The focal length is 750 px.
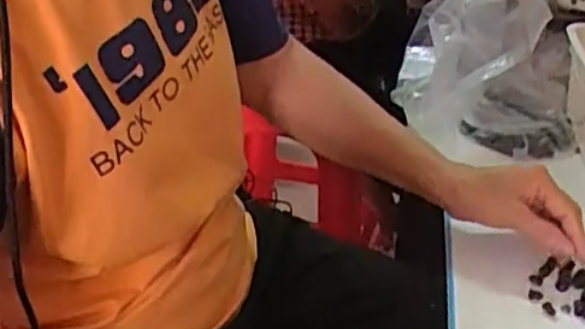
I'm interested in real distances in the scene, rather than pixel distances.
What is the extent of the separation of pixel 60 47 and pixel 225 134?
0.652 ft

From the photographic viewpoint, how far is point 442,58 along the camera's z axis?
0.807m

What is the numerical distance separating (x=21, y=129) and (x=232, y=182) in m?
0.235

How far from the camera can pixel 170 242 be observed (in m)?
0.614

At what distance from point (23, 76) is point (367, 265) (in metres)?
0.417

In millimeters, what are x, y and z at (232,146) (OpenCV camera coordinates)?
(-54, -16, 674)

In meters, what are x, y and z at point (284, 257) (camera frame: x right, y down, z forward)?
(-0.009, 0.100, 0.807)

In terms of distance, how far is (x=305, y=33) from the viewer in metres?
1.256

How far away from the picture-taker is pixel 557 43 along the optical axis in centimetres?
92.5

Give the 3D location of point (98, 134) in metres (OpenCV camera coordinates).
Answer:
(-0.140, -0.022, 0.532)

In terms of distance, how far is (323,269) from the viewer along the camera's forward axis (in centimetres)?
79.0

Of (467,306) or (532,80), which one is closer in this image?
(467,306)

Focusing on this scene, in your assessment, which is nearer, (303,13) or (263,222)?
(263,222)

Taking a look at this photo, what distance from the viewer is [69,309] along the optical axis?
59.5 cm

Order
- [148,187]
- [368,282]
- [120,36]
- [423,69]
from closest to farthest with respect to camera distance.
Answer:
[120,36] → [148,187] → [368,282] → [423,69]

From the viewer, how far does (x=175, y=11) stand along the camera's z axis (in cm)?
56.5

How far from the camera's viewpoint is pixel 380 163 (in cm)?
72.5

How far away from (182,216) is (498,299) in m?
0.269

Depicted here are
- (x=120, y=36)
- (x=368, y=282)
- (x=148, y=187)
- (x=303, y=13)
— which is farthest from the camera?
(x=303, y=13)

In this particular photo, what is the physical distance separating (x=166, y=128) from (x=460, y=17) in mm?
378

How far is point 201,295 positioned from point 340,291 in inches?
6.41

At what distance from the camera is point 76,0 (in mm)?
552

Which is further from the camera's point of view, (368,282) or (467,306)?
(368,282)
